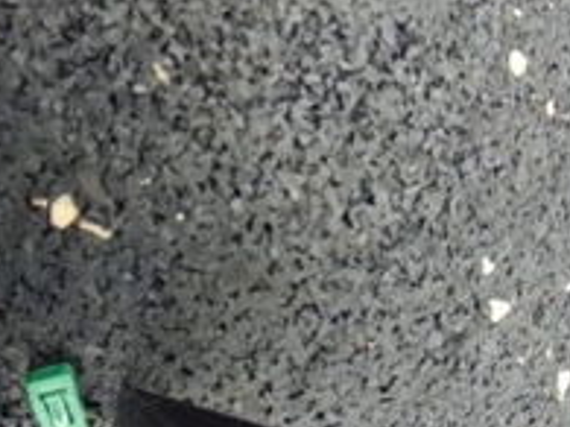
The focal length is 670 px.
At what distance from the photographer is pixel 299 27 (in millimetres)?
113

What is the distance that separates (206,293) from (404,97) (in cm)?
5.1

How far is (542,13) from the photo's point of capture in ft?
0.433

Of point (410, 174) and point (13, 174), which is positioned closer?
point (13, 174)

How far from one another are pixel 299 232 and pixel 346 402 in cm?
3.5

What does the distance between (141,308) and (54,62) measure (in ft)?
0.142

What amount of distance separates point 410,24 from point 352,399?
7.1 cm

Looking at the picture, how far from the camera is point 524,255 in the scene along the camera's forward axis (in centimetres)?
13.7

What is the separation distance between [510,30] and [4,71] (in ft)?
0.322

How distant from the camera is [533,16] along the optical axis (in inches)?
5.16

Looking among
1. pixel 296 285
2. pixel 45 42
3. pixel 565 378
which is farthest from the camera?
pixel 565 378

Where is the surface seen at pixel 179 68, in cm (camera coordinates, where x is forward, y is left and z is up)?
(10.6, 1.7, 2.4)

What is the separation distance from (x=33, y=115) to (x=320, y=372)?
0.069 metres

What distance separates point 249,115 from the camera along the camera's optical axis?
0.112 meters

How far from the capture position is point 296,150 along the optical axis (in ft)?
0.379

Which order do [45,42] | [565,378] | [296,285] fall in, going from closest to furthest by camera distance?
[45,42] → [296,285] → [565,378]

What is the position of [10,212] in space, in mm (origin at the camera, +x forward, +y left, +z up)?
(100, 44, 0)

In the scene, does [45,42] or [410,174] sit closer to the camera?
[45,42]

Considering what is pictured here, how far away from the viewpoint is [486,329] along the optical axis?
0.447ft

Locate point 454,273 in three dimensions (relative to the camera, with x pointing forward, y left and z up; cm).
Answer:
(13.1, -3.5, -1.1)

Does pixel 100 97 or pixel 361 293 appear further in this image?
pixel 361 293

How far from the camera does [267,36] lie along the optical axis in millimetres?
111

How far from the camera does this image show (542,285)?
0.461ft
